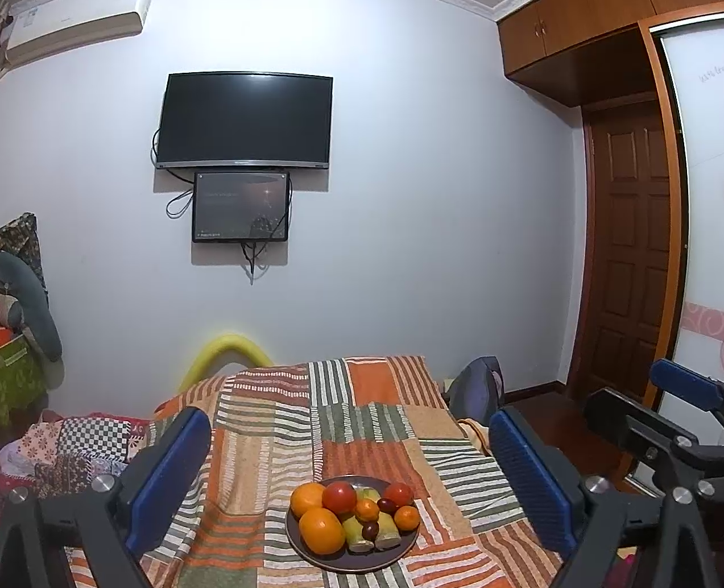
depth of the wooden door at <629, 252>
About 1.63 metres.

Measure the wooden door at <629, 252> to the patchwork cloth at <260, 456>, straight line.
About 2.15 metres.

What distance is there between pixel <444, 558> and the TV at <245, 121>?
About 1.51 metres.

Which is closer to the camera if you compare the TV at <245, 121> and the patchwork cloth at <260, 456>?
The patchwork cloth.

Camera distance of pixel <435, 240>?
About 1.69 metres.

